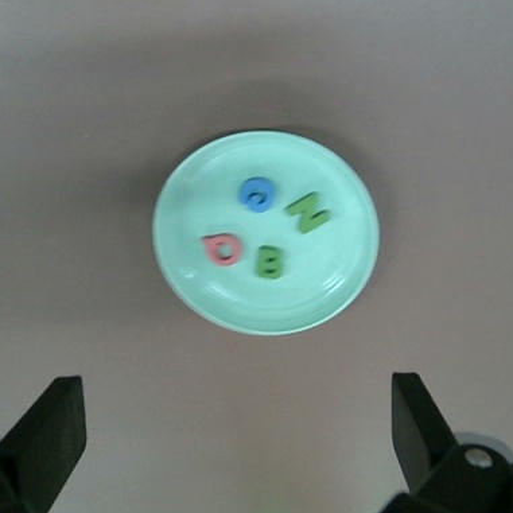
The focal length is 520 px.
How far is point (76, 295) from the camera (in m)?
0.534
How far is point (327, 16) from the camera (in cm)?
42.1
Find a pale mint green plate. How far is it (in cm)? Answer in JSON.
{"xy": [274, 292], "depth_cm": 50.6}
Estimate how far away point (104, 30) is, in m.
0.441
